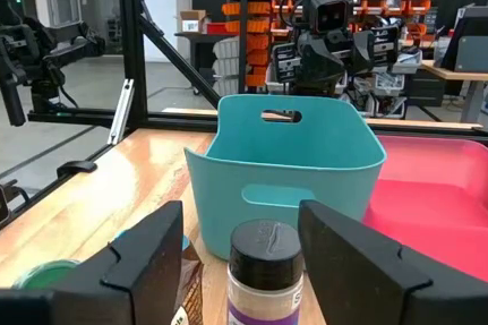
Query: In this picture, the teal bin seen at 241,187 is left of the gripper or right?
Result: Right for the teal bin seen at 241,187.
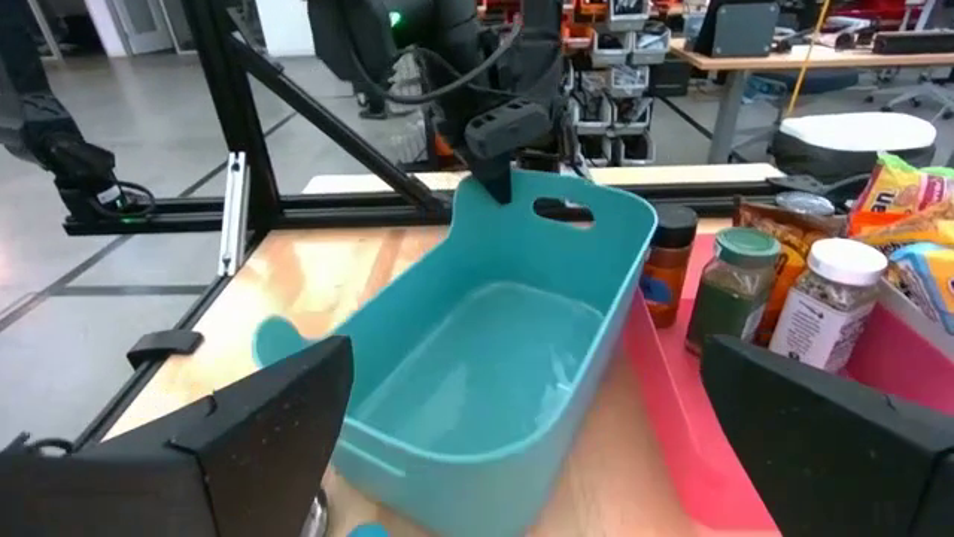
Query: In this picture, the green lid seen at 747,246 is left of the gripper or right?
Result: Right for the green lid seen at 747,246.
